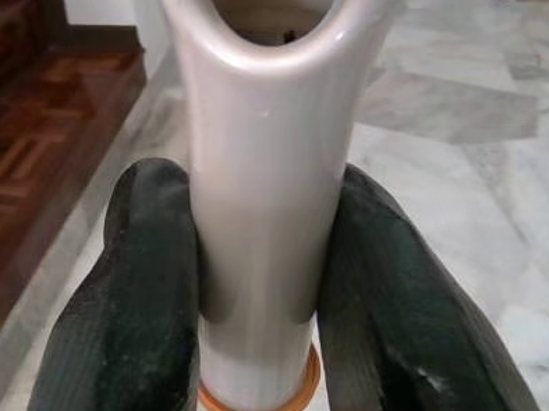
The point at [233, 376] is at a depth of 10.1 centimeters.
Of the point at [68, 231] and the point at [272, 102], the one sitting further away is the point at [68, 231].
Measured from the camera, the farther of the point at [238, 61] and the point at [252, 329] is the point at [252, 329].
